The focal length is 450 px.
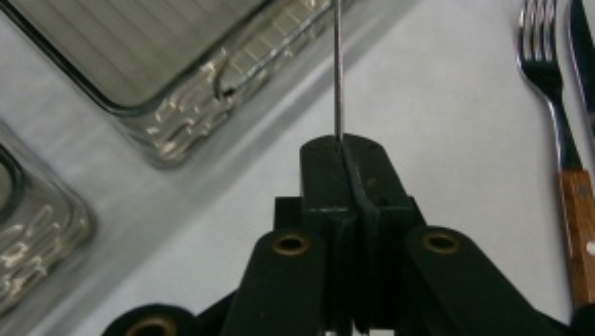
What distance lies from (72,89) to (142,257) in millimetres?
84

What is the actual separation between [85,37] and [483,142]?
0.201 metres

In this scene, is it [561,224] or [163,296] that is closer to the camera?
[163,296]

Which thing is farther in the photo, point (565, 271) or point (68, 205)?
point (565, 271)

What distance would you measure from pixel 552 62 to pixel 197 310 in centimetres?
22.0

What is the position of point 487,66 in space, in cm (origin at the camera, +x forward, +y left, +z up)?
(23.5, -10.2, 5.5)

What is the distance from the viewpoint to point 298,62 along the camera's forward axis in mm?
221

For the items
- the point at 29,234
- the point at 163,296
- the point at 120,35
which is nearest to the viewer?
the point at 29,234

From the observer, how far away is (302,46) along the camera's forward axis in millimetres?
211

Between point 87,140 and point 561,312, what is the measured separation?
229 millimetres

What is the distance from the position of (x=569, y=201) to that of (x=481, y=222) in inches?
1.67

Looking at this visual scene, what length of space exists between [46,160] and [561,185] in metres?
0.237

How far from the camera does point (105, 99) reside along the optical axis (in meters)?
0.126

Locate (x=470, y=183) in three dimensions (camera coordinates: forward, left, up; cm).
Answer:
(21.7, -8.5, -0.7)

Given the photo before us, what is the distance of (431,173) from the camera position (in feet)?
0.708

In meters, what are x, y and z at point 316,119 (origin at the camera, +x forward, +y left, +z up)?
(0.215, -0.009, 0.024)

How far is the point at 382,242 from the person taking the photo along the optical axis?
74 millimetres

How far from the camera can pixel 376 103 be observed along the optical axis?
0.725 feet

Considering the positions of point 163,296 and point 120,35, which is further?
point 120,35

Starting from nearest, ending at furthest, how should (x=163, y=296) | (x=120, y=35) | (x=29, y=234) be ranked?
(x=29, y=234) < (x=163, y=296) < (x=120, y=35)

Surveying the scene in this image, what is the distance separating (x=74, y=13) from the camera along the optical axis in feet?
0.688

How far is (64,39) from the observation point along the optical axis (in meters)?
0.206

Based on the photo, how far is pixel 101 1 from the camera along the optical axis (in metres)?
0.213
